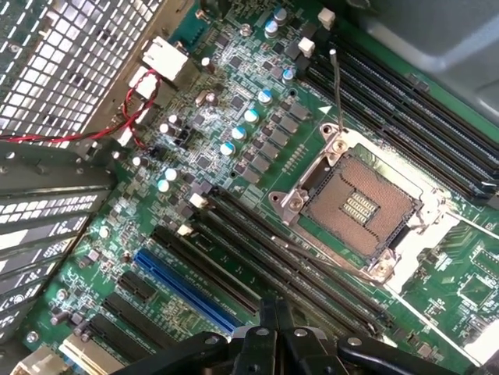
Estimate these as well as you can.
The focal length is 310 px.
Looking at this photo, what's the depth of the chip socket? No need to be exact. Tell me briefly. 8 in, roughly.
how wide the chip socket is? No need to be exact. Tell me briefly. 2 in
